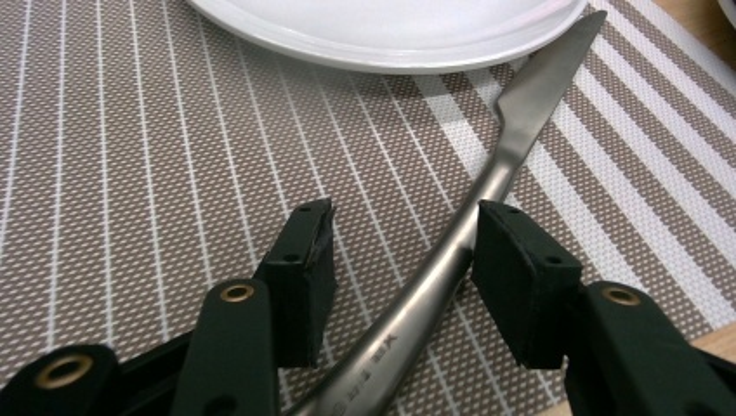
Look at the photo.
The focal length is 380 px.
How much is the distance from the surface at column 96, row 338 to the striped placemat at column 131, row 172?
5.2 cm
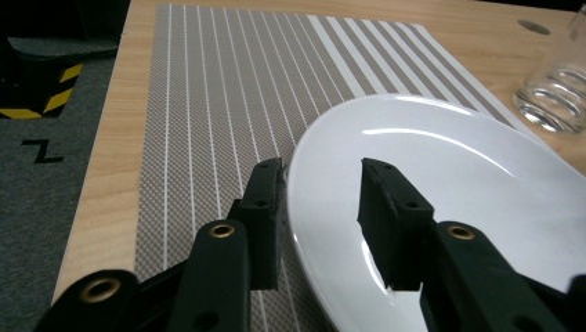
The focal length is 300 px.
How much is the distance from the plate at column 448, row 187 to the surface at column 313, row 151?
9.1 cm
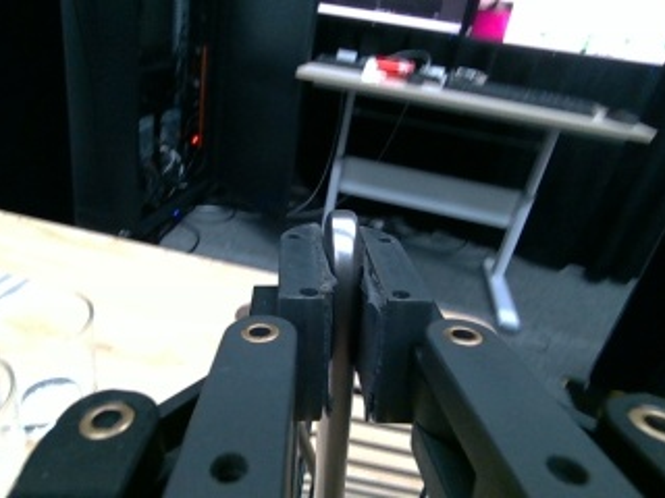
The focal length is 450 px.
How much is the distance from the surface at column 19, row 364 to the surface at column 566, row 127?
136.9 cm
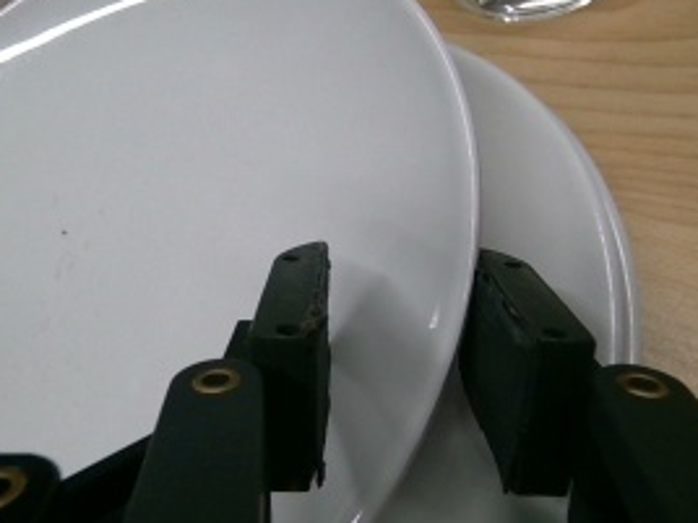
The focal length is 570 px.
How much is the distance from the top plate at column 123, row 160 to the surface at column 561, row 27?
14.3 cm
